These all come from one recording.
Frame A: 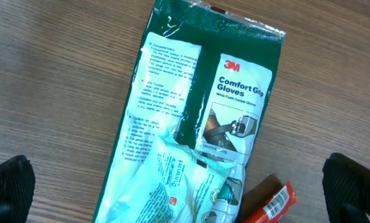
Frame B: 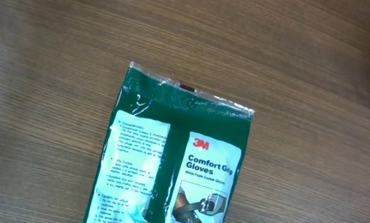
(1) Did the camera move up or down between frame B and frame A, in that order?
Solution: down
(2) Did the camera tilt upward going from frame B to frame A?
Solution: no
